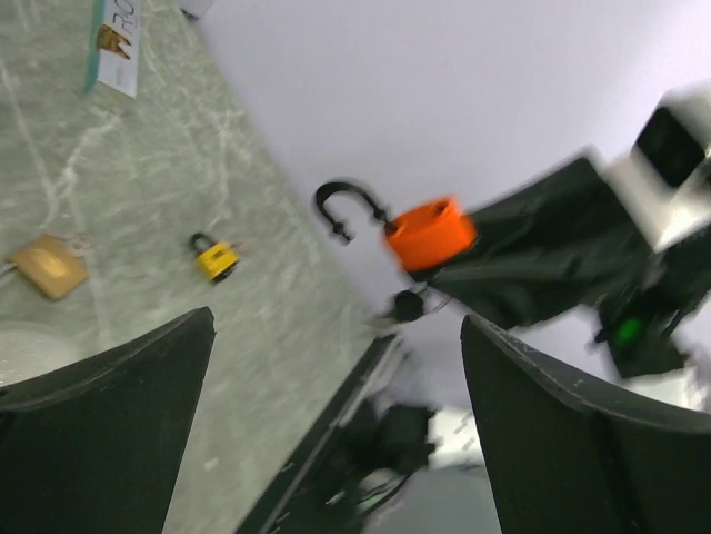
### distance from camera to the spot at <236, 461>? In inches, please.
approximately 20.0 inches

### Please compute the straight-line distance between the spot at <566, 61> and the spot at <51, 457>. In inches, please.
approximately 28.3 inches

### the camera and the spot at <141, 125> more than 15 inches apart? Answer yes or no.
yes

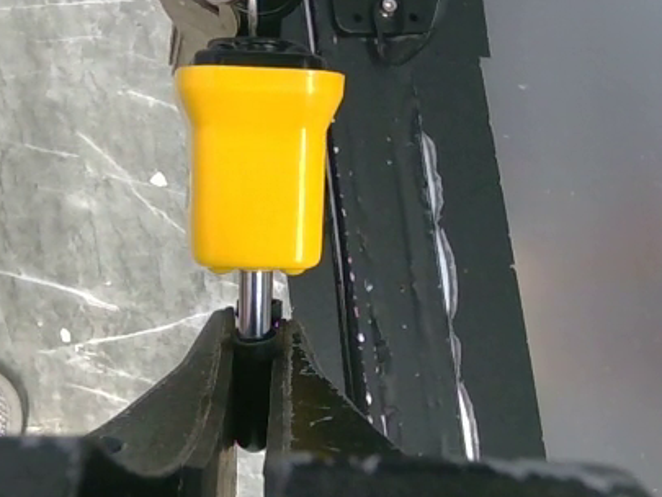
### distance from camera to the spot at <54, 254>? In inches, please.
approximately 14.2 inches

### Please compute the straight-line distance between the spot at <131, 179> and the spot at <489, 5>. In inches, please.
approximately 11.0 inches

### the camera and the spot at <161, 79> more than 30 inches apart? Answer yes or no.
no

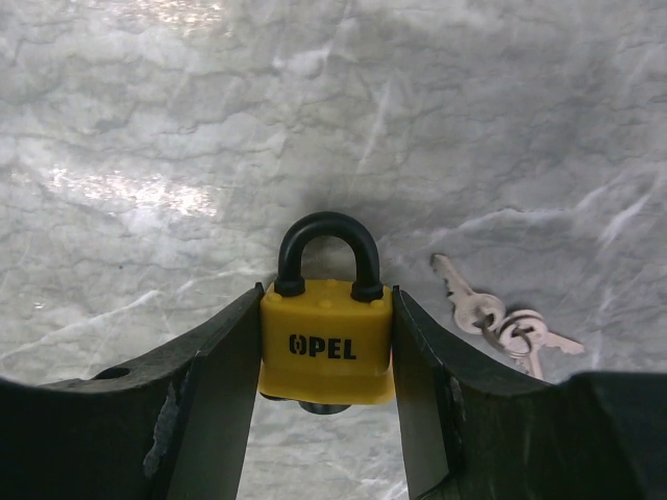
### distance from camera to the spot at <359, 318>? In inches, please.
approximately 5.0 inches

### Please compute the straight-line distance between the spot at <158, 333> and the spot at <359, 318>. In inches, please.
approximately 3.4 inches

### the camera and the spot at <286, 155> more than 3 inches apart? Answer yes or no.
yes

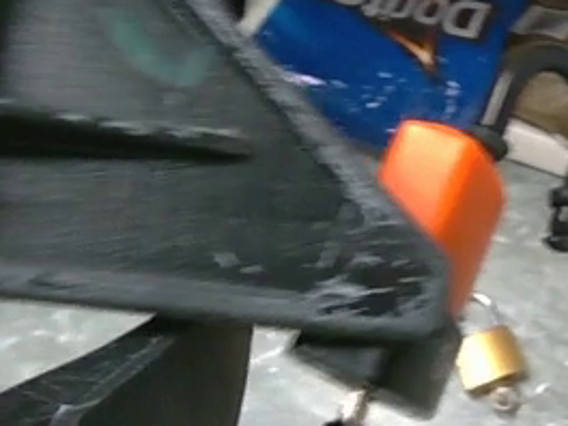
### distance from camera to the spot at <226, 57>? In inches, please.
approximately 4.9 inches

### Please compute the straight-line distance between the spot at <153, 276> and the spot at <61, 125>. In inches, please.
approximately 0.9 inches

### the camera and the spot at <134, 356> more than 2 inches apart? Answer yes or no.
yes

